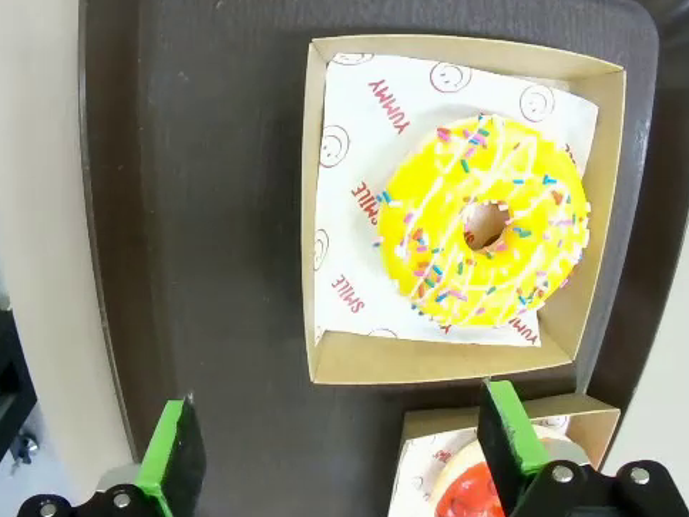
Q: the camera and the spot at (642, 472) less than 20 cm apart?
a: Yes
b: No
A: a
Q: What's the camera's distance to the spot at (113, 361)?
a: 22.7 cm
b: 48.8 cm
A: a
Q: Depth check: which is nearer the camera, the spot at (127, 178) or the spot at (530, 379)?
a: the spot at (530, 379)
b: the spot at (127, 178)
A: b
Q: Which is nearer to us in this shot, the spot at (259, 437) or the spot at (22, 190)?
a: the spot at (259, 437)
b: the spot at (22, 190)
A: b
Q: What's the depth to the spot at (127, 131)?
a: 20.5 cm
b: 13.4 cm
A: a
